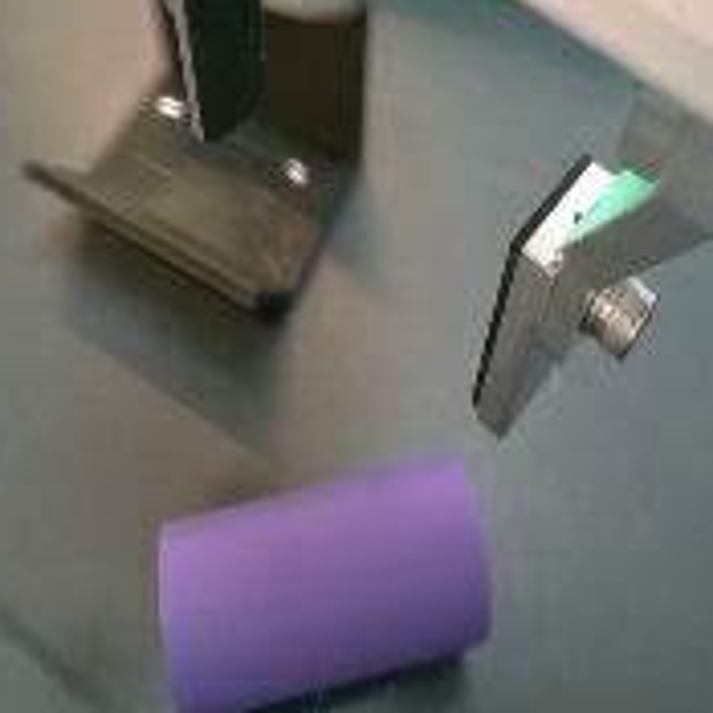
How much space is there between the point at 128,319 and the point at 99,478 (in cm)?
5.9

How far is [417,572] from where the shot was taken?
19.5cm

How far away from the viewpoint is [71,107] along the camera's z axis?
340 mm

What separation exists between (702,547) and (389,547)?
13.5 cm

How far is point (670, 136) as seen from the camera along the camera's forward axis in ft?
0.305

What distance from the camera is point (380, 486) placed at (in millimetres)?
206

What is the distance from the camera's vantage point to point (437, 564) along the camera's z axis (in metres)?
0.196

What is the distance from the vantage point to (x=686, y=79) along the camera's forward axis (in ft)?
0.223

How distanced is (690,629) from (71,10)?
0.399m

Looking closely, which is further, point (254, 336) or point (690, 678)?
point (254, 336)

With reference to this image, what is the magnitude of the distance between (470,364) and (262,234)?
0.106 meters

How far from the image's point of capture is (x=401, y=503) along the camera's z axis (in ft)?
0.660

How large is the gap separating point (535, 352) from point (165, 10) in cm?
27.2

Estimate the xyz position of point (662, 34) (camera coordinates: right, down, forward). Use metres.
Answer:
(0.032, -0.025, 0.068)

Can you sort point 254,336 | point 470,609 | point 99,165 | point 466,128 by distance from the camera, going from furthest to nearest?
point 466,128 → point 99,165 → point 254,336 → point 470,609

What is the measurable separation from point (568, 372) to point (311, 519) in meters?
0.138

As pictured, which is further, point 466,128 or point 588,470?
point 466,128

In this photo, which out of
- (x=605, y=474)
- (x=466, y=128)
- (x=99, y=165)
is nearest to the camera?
(x=605, y=474)

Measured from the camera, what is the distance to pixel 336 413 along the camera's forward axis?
26.9 centimetres

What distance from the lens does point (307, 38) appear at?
0.942ft

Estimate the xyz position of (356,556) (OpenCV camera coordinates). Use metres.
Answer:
(0.000, 0.046, 0.194)

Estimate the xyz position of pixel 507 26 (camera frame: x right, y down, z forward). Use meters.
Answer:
(0.088, -0.146, 0.377)

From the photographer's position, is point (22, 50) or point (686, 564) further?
point (22, 50)
